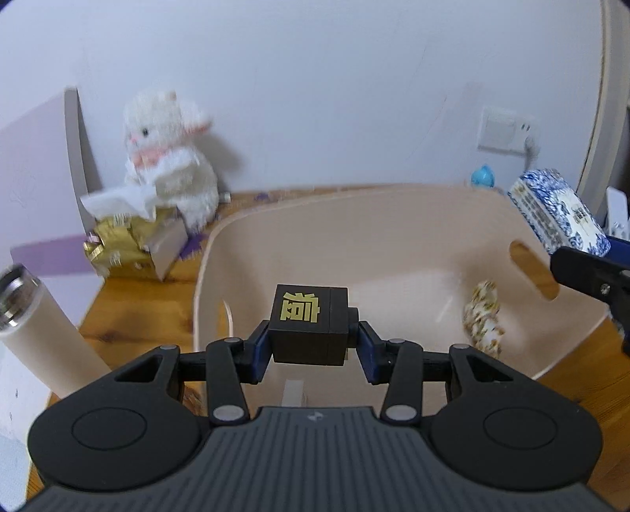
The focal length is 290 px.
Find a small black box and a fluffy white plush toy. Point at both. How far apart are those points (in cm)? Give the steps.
Small black box: pixel (309, 325), depth ≈ 13.3 cm
Fluffy white plush toy: pixel (169, 158), depth ≈ 37.0 cm
Difference across the image ≈ 27.2 cm
Depth difference = 37.0 − 13.3 = 23.7 cm
Distance = √(difference across the image² + depth difference²) = √(27.2² + 23.7²) = 36.1 cm
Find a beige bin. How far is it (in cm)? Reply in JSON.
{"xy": [354, 236], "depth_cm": 28.7}
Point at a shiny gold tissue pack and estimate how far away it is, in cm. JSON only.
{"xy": [130, 244], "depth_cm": 33.7}
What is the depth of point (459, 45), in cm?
37.5
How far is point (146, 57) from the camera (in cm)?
35.8
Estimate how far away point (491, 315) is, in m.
0.26
